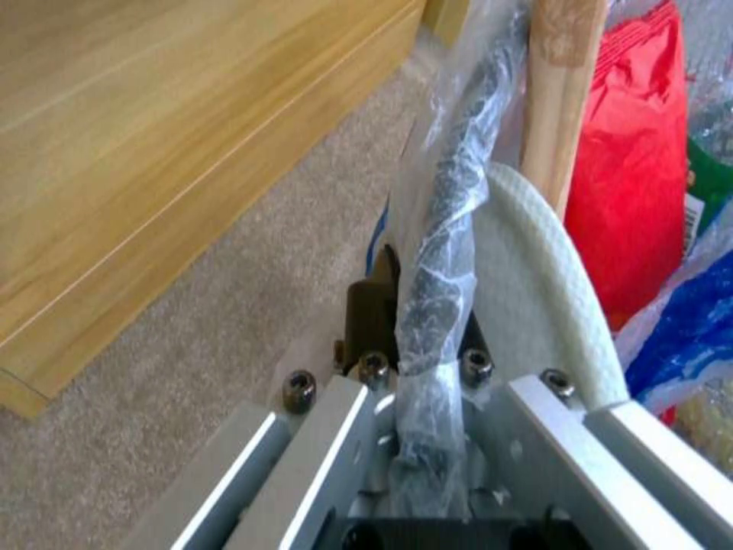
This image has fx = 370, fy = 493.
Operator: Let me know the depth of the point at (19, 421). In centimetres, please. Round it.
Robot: 30 cm from the camera.
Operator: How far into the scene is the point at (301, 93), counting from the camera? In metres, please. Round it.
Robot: 0.39 m.
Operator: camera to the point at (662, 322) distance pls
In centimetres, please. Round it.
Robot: Somewhere near 13 cm.
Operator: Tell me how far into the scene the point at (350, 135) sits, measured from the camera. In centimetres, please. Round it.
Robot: Roughly 51 cm from the viewpoint.
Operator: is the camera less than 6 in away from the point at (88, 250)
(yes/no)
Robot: no
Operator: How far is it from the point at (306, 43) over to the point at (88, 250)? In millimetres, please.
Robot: They're about 275 mm apart.
